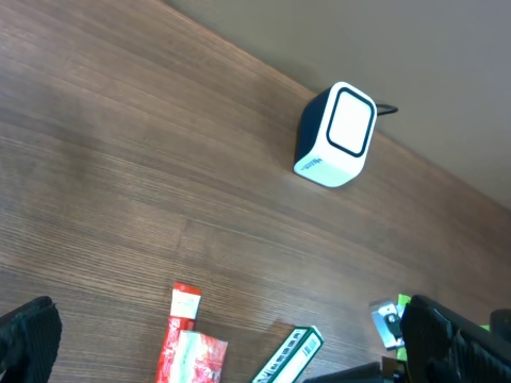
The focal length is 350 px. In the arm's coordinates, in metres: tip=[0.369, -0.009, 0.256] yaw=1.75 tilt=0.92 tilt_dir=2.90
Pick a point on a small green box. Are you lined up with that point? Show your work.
Small green box: pixel (285, 366)
Going straight down, the gripper lands at: (90, 316)
Gap right in the picture ≈ 0.199 m
Gap up in the picture ≈ -0.047 m
Picture right, in the arm's axes = (cos(yaw), sin(yaw)) = (cos(1.75), sin(1.75)) = (-0.178, 0.984)
Picture up, in the arm's axes = (-sin(yaw), cos(yaw)) = (-0.984, -0.178)
Move = gap right * picture right + gap up * picture up = 0.199 * (-0.178, 0.984) + (-0.047) * (-0.984, -0.178) = (0.011, 0.204) m
Goal = tip + move = (0.369, -0.009) + (0.011, 0.204) = (0.380, 0.195) m
Distance to move = sqrt(0.011^2 + 0.204^2) = 0.204 m
Lined up (within 0.02 m)? 0.204 >= 0.02, so no
